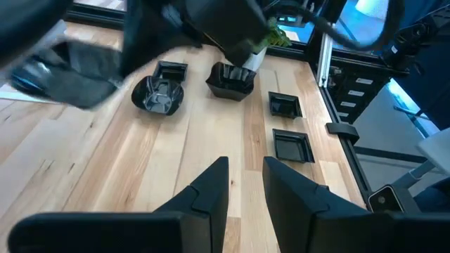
1. Along the direction of approach, how far does the plant pot seen at x=230, y=79 lie ahead of the tips?
37.1 cm
2. how far sideways is the plant pot seen at x=230, y=79 from the tool tip
0.4 cm left
